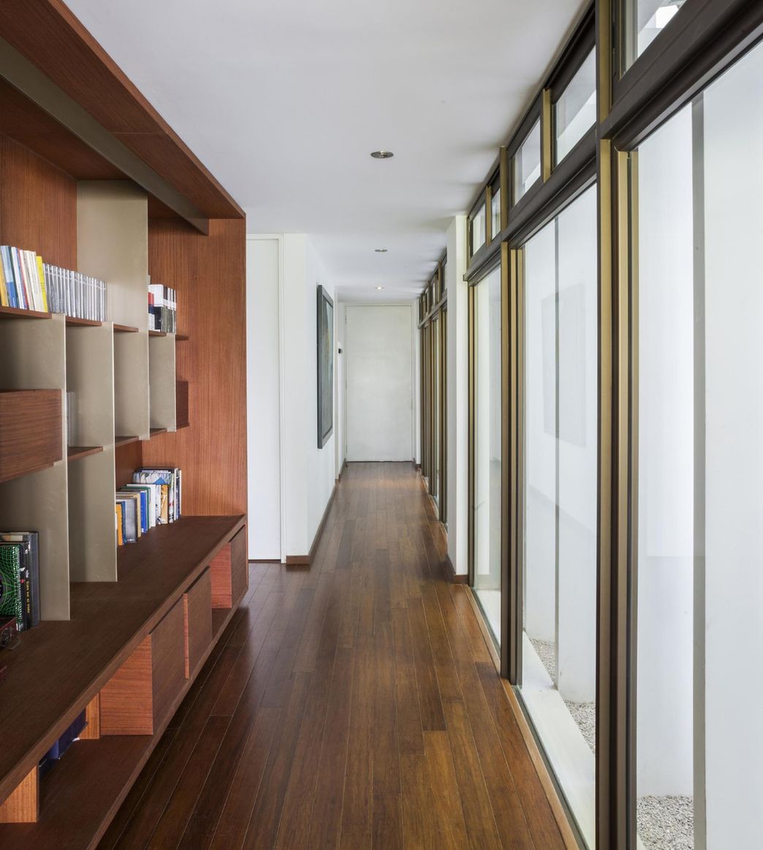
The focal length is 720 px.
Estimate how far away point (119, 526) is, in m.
3.461
